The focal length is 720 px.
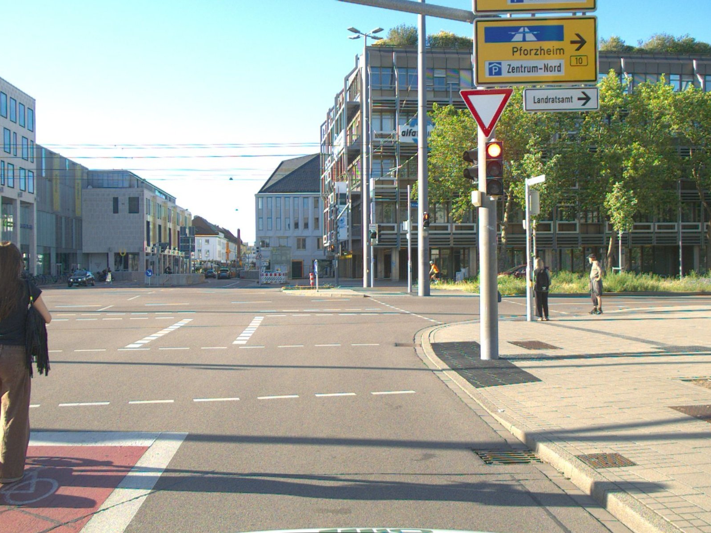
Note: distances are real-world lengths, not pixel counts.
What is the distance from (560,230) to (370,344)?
192 feet

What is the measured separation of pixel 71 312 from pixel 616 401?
1838 cm

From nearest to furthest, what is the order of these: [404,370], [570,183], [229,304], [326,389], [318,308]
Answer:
[326,389] < [404,370] < [318,308] < [229,304] < [570,183]

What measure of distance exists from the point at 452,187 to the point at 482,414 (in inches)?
2167

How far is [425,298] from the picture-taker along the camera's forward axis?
2763 centimetres

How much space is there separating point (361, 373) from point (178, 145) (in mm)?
25602

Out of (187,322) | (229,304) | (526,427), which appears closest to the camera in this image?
(526,427)

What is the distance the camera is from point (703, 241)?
2771 inches

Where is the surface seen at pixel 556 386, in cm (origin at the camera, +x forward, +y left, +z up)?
(864, -239, -136)

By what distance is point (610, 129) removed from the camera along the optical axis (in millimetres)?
59844

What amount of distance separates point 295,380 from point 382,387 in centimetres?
120

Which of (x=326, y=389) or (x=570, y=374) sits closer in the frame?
(x=326, y=389)

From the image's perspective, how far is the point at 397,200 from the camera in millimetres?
66109

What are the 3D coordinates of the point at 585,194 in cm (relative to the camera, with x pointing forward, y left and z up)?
(5909, -1874, 560)

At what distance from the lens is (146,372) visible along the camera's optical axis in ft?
32.0

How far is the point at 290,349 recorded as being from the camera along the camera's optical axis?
12.6m

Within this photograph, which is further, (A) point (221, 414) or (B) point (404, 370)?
(B) point (404, 370)

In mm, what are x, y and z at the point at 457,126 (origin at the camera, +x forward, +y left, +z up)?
(56117, -7896, 10415)

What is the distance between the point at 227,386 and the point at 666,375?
5.52 m

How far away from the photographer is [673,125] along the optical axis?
187 feet

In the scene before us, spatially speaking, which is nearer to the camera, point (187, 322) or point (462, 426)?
point (462, 426)

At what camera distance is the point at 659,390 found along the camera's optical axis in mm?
8188

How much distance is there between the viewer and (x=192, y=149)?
33.6 meters
